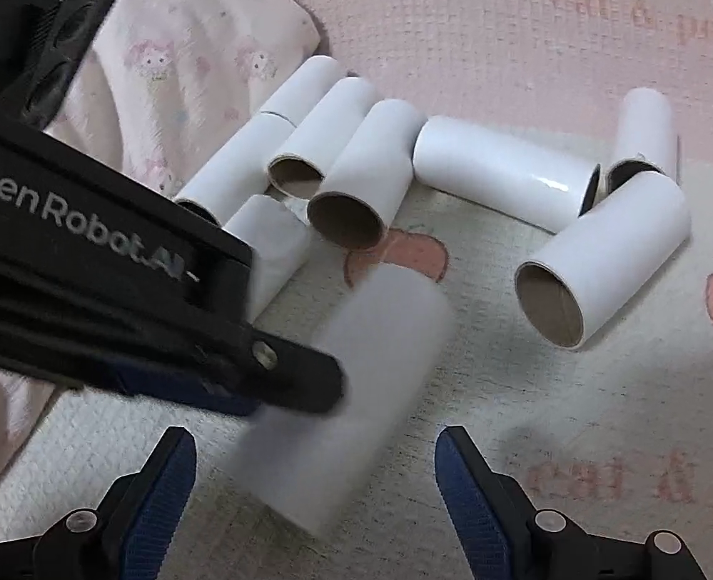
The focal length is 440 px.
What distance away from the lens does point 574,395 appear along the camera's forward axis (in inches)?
5.96

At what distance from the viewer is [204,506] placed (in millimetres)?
171

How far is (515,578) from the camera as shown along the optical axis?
0.063m

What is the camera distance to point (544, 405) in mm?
154

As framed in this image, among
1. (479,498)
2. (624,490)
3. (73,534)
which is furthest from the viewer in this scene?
(624,490)

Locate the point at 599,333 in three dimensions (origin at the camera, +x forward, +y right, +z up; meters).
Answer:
(0.163, 0.102, -0.016)

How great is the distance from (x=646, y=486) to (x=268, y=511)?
0.482 ft

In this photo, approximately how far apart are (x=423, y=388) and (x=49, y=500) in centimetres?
22.9

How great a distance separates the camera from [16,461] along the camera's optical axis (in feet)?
0.736

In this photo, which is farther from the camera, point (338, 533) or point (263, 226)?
point (263, 226)

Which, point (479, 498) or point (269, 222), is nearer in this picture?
point (479, 498)

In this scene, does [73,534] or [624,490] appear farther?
[624,490]

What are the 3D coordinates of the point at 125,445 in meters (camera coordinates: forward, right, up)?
(0.206, -0.125, -0.085)

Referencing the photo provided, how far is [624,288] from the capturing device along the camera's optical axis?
157 mm

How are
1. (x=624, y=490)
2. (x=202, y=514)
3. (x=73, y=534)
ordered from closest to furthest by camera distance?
(x=73, y=534) < (x=624, y=490) < (x=202, y=514)

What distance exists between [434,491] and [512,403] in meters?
0.045

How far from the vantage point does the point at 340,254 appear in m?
0.246

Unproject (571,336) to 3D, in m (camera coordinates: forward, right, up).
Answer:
(0.163, 0.088, -0.017)

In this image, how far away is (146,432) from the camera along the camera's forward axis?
0.207 meters

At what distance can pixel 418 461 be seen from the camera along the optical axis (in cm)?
15.7

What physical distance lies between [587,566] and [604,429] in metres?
0.093

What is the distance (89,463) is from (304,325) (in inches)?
5.94

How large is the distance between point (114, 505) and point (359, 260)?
0.183 metres
